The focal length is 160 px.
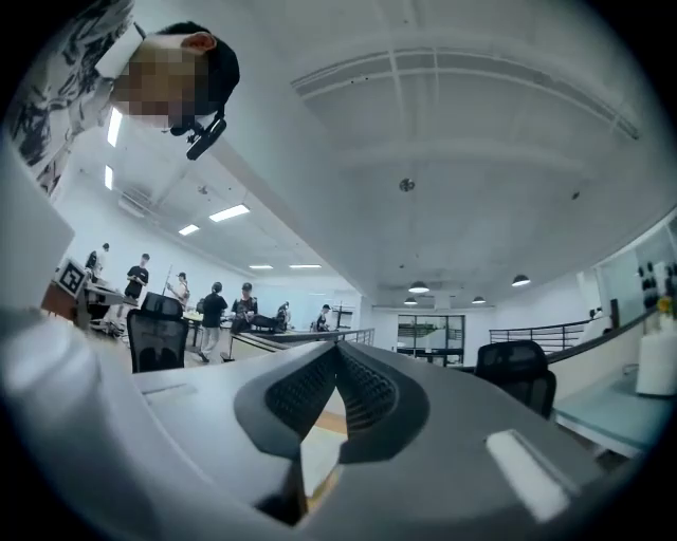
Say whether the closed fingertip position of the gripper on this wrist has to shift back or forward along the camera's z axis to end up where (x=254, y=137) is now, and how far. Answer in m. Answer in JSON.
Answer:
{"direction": "forward", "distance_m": 0.851}

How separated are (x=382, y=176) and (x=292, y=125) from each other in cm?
174.5

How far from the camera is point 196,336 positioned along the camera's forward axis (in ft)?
9.745

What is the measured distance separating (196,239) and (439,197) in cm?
722.4

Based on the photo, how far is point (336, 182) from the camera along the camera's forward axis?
7.996 ft

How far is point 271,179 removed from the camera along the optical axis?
118.4 cm

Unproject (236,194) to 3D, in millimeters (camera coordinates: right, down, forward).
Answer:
(-2424, -1640, 3240)

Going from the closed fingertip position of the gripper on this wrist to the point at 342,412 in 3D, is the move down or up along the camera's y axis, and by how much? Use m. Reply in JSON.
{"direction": "down", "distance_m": 0.684}

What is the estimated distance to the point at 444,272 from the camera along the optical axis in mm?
5405

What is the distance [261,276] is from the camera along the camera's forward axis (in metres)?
6.565

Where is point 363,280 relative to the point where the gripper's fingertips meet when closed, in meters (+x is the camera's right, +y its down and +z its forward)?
(0.687, 0.404, 4.252)

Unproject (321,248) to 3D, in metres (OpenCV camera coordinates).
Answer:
(-0.250, -0.216, 2.239)

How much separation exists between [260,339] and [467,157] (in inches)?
138.61

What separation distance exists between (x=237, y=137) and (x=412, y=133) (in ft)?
7.211

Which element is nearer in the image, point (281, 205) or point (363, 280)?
point (281, 205)

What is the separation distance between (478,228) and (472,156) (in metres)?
2.146

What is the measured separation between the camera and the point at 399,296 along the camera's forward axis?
6.299 meters

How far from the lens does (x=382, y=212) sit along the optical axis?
3383 millimetres

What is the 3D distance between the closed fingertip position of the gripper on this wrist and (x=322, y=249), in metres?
2.178

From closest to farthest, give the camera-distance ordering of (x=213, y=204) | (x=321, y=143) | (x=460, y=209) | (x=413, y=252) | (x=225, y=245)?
(x=321, y=143)
(x=460, y=209)
(x=213, y=204)
(x=413, y=252)
(x=225, y=245)

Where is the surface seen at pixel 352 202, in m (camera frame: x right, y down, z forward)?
(0.292, -1.284, 3.189)

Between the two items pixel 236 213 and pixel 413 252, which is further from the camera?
pixel 413 252

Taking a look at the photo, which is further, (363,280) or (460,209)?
(363,280)

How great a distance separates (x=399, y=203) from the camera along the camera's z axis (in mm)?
3048

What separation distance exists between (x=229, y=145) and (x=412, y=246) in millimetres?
4630

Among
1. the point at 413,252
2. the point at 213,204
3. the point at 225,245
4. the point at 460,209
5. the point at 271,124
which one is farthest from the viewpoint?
the point at 225,245

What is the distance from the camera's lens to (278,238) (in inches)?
197.38
